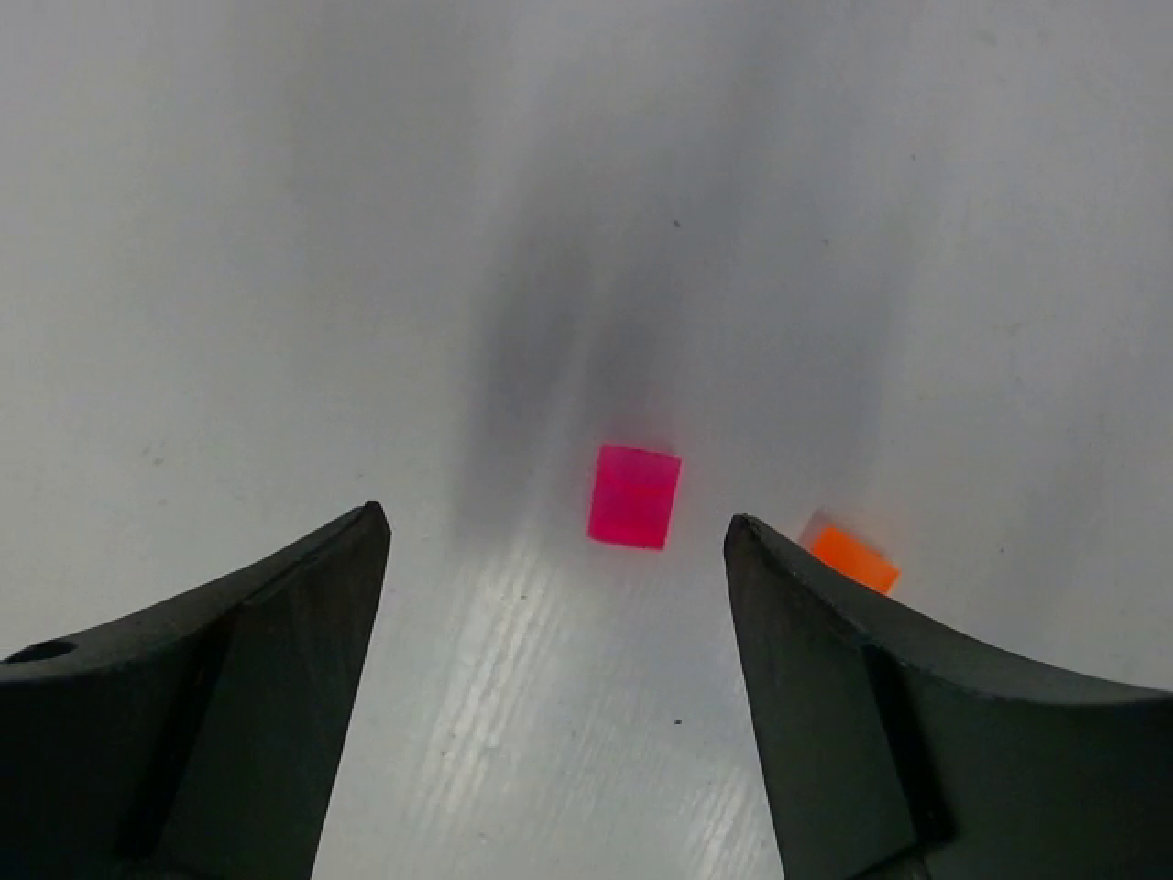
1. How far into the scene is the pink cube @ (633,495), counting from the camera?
231 millimeters
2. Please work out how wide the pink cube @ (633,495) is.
26 millimeters
